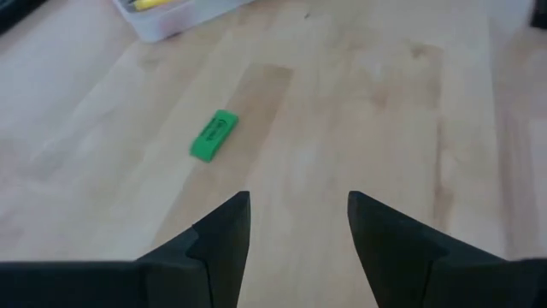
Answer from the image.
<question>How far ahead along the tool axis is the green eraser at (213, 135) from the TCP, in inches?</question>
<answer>5 in</answer>
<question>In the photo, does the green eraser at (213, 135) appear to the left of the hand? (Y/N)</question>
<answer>Y</answer>
